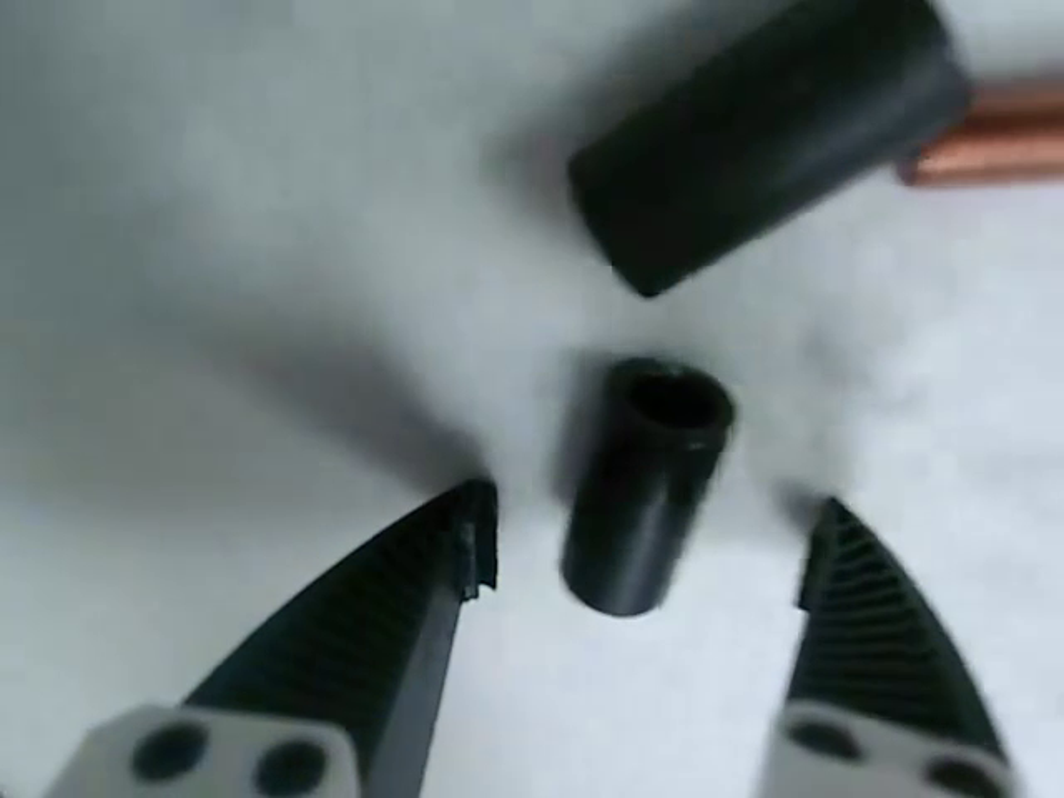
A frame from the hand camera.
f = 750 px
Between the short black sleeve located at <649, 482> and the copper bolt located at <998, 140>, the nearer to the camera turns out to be the copper bolt.
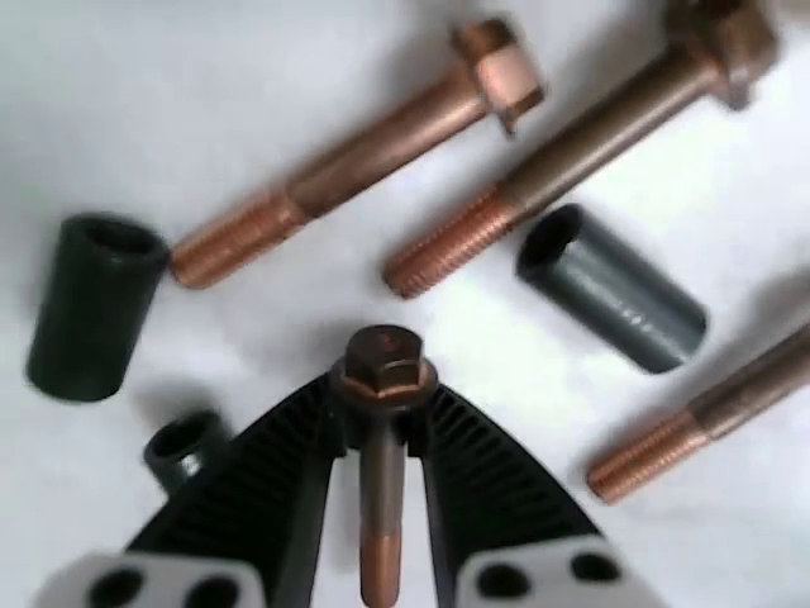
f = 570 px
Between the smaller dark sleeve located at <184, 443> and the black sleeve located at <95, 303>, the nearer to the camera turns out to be the black sleeve.
